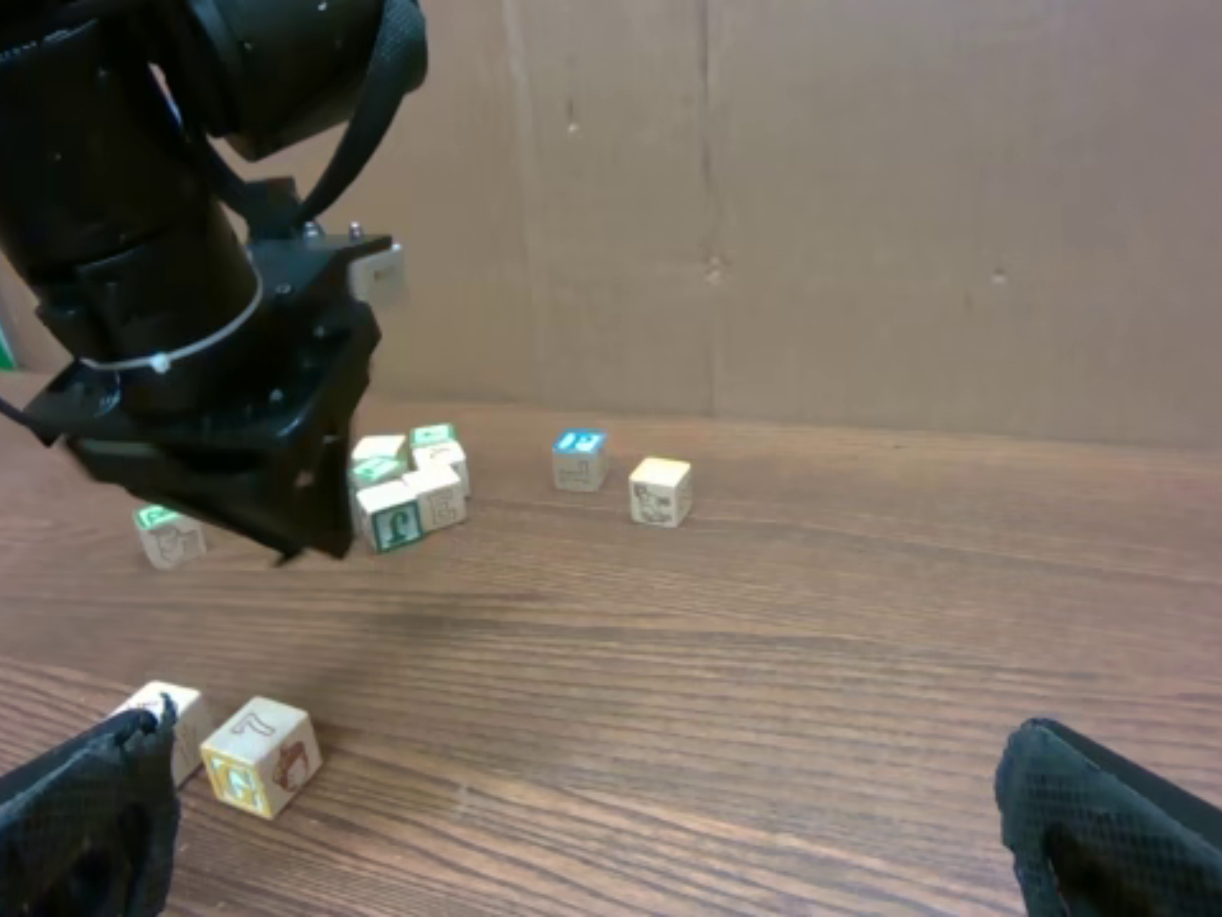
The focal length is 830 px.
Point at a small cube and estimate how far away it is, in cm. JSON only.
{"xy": [260, 752], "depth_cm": 31.5}
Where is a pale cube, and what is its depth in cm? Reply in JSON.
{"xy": [197, 722], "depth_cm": 34.7}
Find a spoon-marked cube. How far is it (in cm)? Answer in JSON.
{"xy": [581, 444], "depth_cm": 54.3}
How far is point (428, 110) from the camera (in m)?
0.63
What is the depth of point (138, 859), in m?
0.09
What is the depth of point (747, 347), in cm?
61.8
